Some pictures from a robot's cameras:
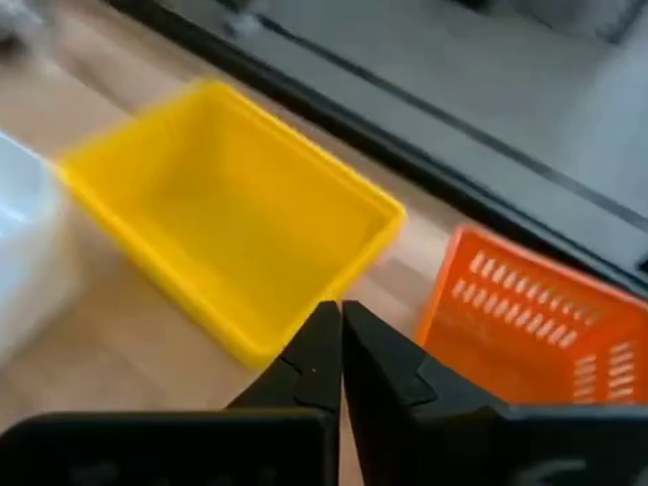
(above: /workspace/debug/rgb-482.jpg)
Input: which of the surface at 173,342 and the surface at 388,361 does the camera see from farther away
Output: the surface at 173,342
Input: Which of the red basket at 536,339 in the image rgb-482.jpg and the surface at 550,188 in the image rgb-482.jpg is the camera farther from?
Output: the surface at 550,188 in the image rgb-482.jpg
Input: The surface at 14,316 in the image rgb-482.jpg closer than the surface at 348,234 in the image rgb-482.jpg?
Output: yes
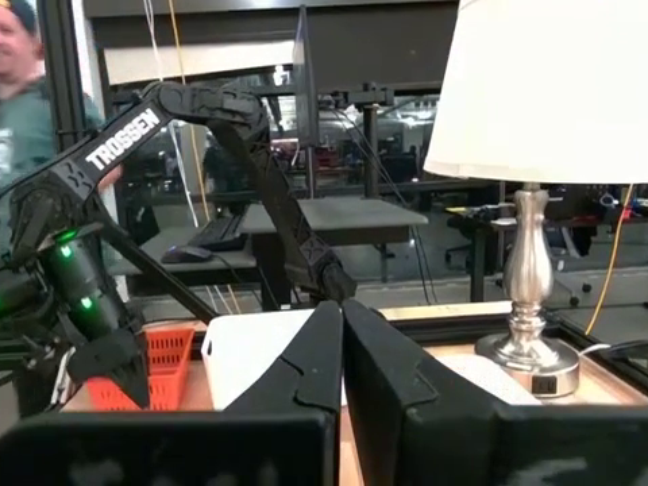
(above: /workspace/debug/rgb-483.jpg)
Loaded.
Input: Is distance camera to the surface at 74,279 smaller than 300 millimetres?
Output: no
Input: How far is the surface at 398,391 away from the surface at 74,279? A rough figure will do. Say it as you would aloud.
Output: four hundred twenty-eight millimetres
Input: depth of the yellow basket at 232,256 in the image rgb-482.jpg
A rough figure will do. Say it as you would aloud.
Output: two hundred eighty-eight millimetres
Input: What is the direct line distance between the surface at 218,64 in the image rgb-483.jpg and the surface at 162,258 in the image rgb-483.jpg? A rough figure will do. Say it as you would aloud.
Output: two thousand seven hundred forty-one millimetres
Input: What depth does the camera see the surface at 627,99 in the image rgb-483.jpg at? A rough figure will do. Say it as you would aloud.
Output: four hundred thirty-nine millimetres
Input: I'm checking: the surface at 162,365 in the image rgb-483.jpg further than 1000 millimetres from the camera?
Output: no
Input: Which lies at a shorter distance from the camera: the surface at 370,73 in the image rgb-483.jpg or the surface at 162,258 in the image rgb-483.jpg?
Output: the surface at 162,258 in the image rgb-483.jpg
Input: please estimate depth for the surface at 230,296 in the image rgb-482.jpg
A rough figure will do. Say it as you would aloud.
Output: two hundred seventy-one millimetres
